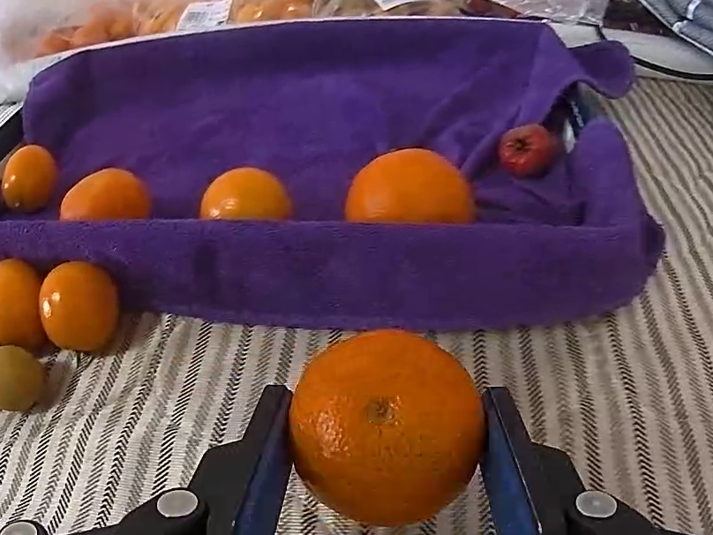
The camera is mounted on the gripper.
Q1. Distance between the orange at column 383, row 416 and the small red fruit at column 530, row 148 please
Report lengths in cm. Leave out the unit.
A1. 15.3

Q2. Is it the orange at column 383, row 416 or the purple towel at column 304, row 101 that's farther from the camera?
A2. purple towel

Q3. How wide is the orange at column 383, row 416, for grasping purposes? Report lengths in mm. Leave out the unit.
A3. 39

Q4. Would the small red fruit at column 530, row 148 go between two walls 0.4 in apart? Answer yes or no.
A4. no

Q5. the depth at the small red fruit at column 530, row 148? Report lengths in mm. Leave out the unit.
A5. 217

